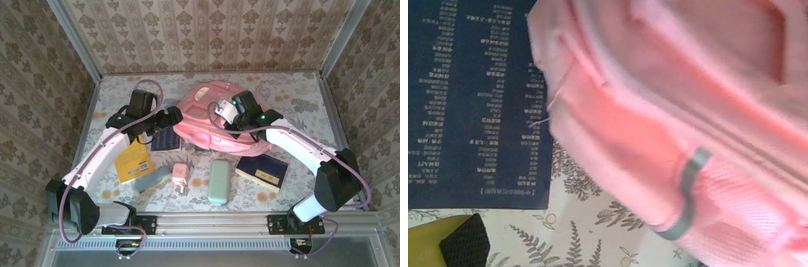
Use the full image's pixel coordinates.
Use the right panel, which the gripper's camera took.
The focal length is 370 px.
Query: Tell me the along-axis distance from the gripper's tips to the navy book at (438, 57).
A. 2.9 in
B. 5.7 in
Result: B
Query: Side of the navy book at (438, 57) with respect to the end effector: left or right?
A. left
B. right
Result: A
